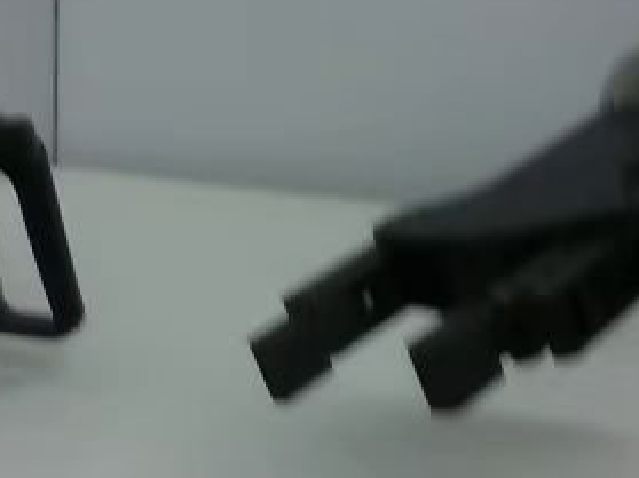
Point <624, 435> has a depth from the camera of 547 millimeters.
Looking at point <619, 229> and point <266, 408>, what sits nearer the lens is point <619, 229>.
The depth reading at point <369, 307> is 380 millimeters.
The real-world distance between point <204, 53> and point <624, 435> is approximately 471 millimeters.
